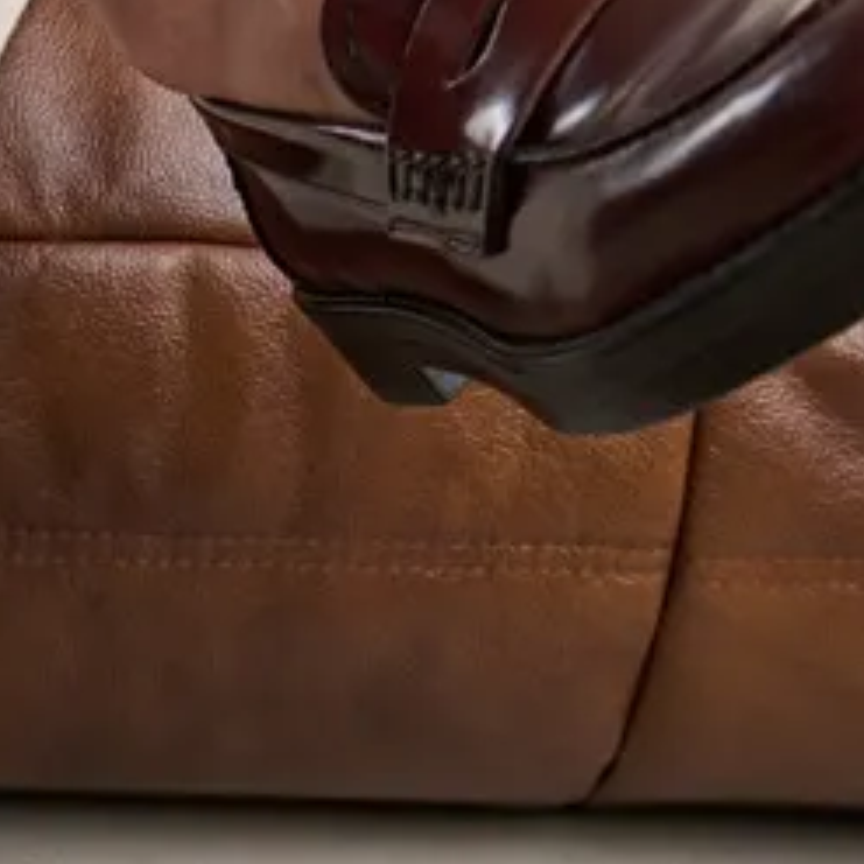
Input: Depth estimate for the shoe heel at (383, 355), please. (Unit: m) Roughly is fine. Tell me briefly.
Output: Looks like 0.90 m.
